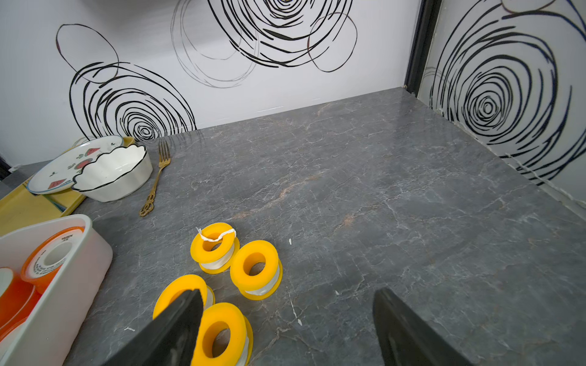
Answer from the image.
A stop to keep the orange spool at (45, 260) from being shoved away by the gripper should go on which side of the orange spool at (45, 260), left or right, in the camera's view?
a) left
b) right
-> a
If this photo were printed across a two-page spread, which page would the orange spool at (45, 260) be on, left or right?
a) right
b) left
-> b
